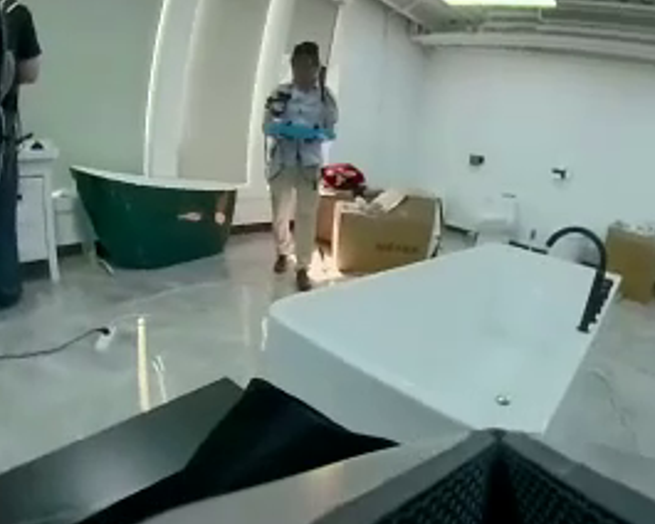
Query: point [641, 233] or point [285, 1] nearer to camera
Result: point [641, 233]
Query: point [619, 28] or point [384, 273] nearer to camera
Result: point [384, 273]
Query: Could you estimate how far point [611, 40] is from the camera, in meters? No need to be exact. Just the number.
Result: 2.7
